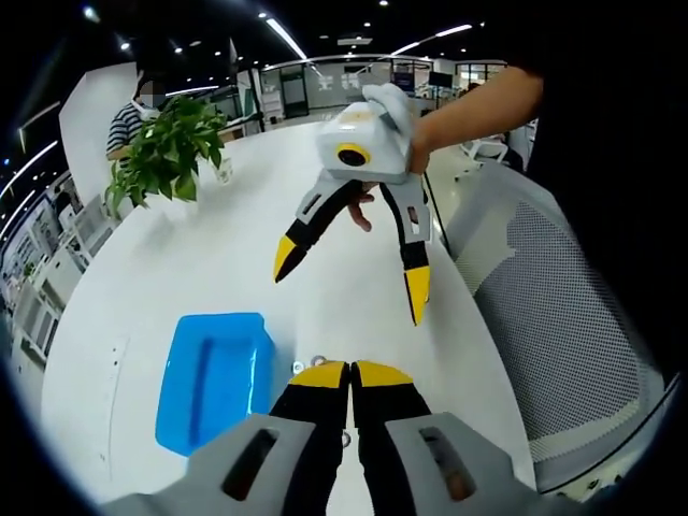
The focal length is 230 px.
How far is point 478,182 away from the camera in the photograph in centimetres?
29.5

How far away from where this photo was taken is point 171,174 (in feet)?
1.31

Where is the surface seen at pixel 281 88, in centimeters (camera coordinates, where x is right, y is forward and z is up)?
(-176.2, 449.1, 442.4)

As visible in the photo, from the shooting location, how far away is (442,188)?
7.077ft

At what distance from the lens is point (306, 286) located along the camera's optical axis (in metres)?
0.32

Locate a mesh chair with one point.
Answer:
(558,312)

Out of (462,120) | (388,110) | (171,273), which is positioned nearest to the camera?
(388,110)

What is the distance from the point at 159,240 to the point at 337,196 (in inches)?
22.22

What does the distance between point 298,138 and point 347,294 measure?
3.476ft

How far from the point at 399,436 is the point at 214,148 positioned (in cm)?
64.1

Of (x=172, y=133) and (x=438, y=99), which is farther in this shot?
(x=438, y=99)

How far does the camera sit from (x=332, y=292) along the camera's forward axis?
0.31 m

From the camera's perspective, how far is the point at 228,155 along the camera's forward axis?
103.4 cm

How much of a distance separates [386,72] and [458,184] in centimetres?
456.5

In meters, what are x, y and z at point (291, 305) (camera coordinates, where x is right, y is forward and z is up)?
(-0.077, 0.295, -0.063)

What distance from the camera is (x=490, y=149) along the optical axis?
5.266ft

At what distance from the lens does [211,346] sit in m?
0.24

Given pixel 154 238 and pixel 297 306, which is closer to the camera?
pixel 297 306
